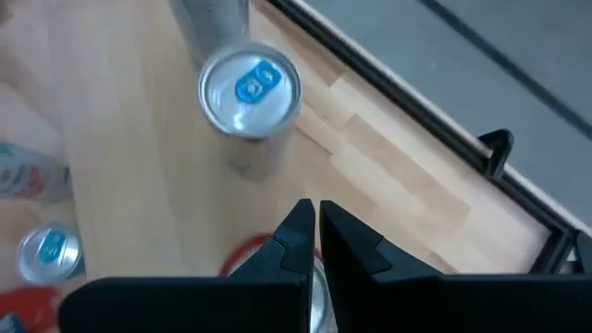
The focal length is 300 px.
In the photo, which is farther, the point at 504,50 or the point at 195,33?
the point at 504,50

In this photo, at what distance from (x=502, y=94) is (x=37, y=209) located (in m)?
1.768

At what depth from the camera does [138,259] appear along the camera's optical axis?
25.3 centimetres

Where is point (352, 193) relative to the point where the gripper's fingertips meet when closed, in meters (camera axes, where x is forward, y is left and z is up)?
(0.321, -0.073, -0.024)

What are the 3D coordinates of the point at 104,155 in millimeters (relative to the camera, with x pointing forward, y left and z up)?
(267, 170, 7)

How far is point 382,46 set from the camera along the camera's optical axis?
1.456 m

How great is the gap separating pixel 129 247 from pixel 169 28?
0.213 meters

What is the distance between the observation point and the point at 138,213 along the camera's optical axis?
10.25 inches

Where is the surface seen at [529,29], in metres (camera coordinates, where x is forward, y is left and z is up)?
(1.552, -1.228, 0.703)

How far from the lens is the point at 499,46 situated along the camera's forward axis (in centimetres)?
151.4

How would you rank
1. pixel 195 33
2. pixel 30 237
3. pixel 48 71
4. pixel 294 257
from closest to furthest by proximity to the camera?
pixel 294 257, pixel 195 33, pixel 30 237, pixel 48 71

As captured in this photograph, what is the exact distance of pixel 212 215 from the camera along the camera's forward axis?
0.266 m

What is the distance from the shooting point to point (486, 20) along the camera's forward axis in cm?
154.3

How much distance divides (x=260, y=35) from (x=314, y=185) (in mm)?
250

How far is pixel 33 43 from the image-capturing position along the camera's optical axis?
1.421 ft

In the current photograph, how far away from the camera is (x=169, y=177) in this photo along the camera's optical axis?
0.269 m

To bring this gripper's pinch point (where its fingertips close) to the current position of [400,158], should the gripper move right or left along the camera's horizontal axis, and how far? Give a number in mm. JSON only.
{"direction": "right", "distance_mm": 146}

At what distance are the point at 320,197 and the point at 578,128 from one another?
1707 millimetres

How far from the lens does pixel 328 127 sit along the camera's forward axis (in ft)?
1.469

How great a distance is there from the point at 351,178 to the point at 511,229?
0.251 m

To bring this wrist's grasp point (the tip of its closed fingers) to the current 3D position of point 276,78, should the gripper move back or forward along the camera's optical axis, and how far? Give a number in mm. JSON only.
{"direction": "forward", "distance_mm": 45}

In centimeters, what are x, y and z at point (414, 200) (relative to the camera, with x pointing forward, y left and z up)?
(43.6, -17.5, -5.3)

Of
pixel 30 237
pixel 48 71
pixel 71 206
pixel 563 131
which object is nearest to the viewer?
pixel 30 237

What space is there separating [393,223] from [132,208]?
33.0 centimetres

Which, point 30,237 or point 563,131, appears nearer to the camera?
point 30,237

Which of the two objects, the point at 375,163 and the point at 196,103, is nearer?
the point at 196,103

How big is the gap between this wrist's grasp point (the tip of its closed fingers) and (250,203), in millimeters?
170
